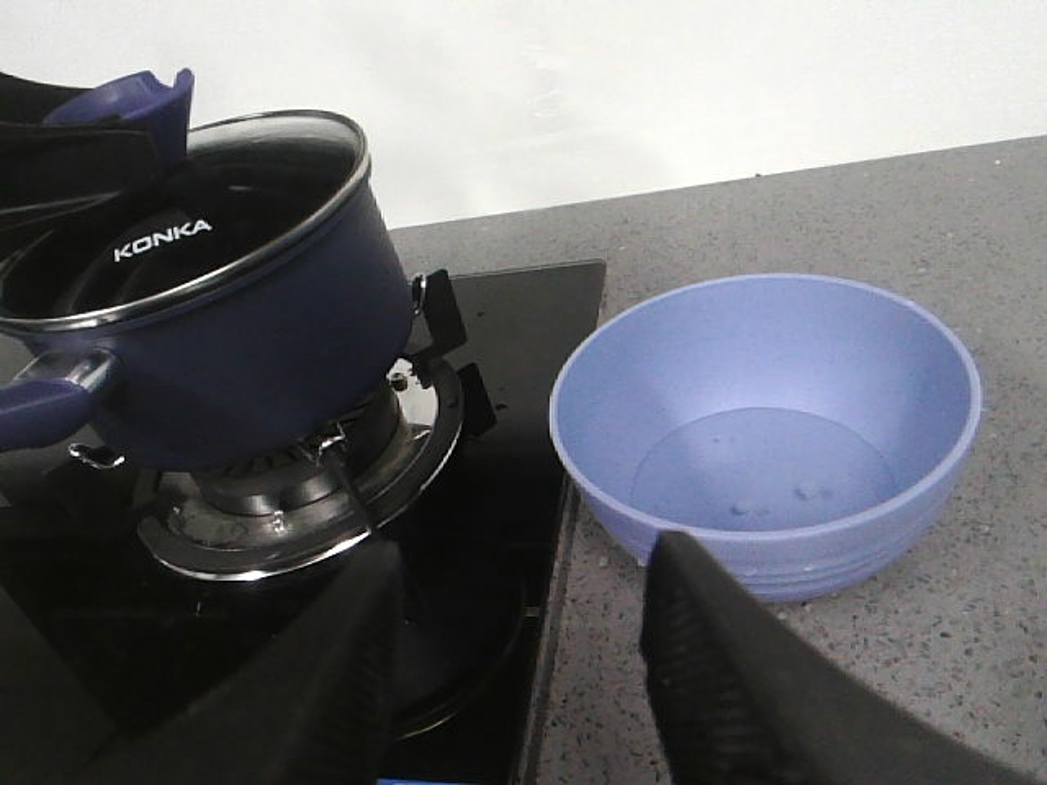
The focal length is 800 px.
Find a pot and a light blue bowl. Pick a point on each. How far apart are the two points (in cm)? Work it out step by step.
Pot: pixel (213, 311), depth ≈ 29.4 cm
Light blue bowl: pixel (782, 417), depth ≈ 36.0 cm
Gap in the image plane ≈ 23.3 cm
Depth gap = 36.0 - 29.4 = 6.6 cm
Total distance = √(gap in the image plane² + depth gap²) = √(23.3² + 6.6²) = 24.2 cm
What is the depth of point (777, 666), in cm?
7.8
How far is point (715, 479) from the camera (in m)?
0.34
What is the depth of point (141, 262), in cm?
31.4
